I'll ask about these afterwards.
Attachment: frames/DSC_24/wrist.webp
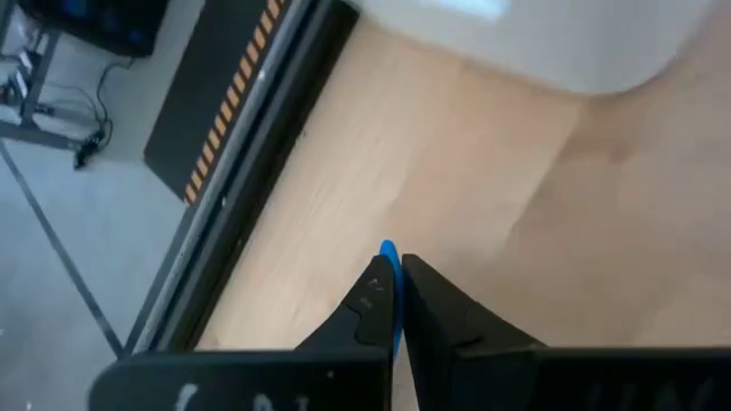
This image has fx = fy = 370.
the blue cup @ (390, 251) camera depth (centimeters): 11
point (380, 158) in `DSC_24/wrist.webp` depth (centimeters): 16
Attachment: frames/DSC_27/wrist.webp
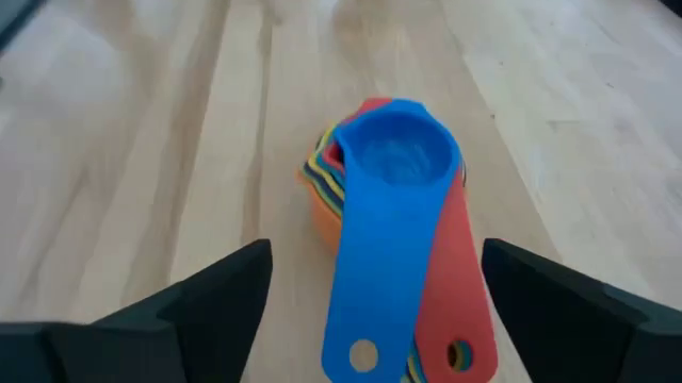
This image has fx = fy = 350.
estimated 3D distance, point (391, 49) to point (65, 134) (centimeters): 28
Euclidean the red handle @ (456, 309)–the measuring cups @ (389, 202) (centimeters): 5
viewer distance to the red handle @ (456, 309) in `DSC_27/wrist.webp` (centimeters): 12
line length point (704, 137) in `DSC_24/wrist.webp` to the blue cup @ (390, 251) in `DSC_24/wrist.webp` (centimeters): 10
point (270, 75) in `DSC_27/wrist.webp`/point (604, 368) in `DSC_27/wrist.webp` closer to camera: point (604, 368) in `DSC_27/wrist.webp`
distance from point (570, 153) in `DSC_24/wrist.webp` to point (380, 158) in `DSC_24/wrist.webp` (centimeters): 7
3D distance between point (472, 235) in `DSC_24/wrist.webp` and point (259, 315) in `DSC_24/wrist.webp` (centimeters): 12
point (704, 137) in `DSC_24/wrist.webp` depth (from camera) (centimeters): 11
